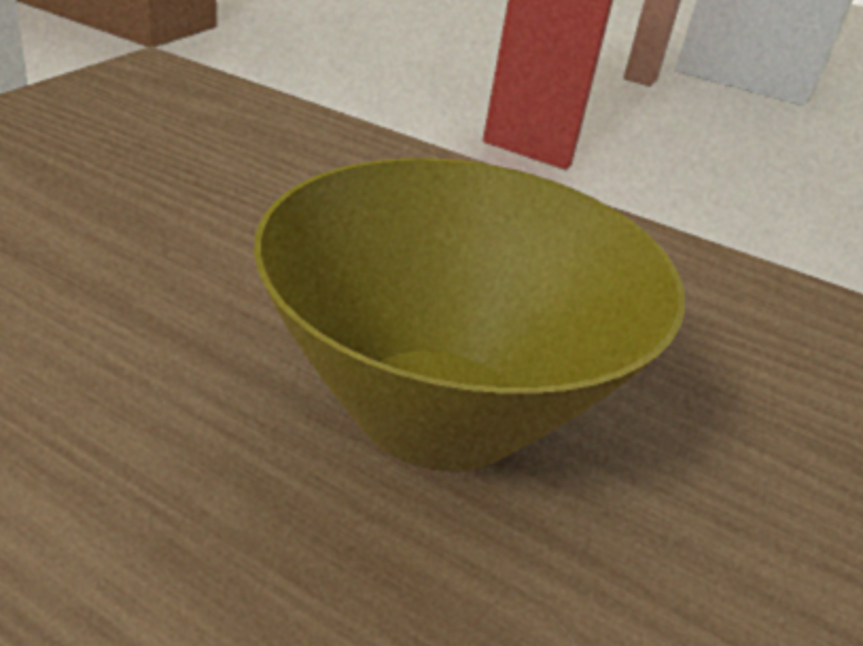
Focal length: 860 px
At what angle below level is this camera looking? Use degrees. 36
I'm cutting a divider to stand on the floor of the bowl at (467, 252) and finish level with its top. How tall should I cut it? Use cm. 6.5
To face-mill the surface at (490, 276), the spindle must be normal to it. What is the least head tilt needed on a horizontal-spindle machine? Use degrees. 30
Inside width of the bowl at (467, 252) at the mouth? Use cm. 13.2
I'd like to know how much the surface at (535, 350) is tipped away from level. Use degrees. 59
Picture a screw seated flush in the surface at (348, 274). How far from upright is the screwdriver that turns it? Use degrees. 60
